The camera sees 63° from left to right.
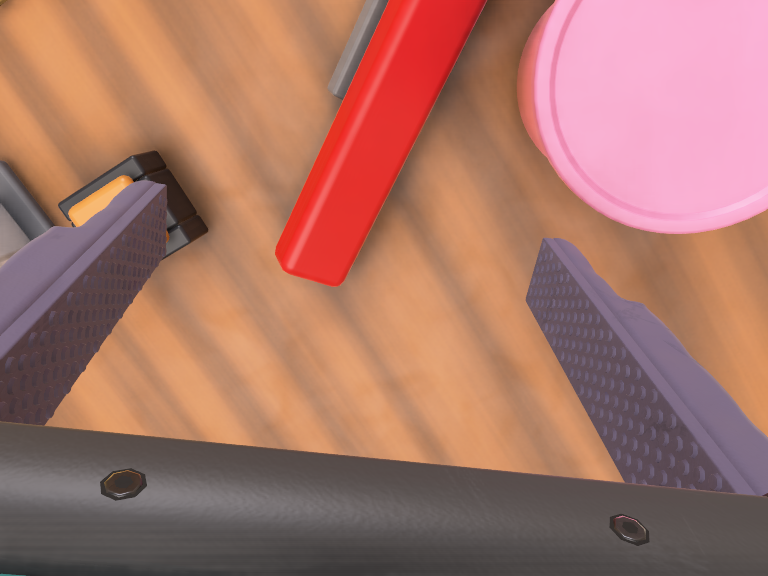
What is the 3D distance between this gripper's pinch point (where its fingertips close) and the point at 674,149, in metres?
0.113

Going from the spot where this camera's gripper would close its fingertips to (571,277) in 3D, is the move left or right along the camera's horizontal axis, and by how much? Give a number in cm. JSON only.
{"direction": "right", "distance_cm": 6.3}

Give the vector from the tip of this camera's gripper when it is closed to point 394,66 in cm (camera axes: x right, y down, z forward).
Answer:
(1.4, -8.2, 6.6)

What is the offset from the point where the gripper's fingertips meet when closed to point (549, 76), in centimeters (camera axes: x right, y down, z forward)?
(6.4, -5.6, 0.1)

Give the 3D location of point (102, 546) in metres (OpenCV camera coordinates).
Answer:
(-0.027, 0.025, 0.061)

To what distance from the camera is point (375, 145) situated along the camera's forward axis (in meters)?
0.289

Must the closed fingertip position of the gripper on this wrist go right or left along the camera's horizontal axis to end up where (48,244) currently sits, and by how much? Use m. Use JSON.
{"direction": "left", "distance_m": 0.067}

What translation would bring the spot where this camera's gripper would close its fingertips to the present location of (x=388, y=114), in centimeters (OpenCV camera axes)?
(1.1, -6.4, 7.6)

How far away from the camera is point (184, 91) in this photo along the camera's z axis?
12.56 inches

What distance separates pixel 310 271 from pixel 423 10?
0.421ft

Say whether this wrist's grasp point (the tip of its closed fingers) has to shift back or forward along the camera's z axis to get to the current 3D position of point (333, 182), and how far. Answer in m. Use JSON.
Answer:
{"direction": "forward", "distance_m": 0.083}

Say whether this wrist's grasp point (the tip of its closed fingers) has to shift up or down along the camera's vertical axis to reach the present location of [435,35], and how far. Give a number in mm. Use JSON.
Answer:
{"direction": "up", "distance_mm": 95}

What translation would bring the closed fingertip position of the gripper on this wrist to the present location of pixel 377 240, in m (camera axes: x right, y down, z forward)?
(0.006, -0.011, 0.126)

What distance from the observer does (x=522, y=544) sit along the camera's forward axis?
7.0 centimetres

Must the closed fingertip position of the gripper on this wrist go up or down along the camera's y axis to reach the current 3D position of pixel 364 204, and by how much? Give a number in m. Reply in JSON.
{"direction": "up", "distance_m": 0.026}

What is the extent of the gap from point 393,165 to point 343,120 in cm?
3.1

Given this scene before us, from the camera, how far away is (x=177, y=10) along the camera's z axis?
1.009 feet

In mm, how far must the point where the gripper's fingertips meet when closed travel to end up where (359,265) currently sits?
131

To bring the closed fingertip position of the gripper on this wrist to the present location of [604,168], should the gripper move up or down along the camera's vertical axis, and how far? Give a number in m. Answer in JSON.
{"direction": "up", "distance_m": 0.027}

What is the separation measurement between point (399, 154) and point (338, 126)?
0.031 metres
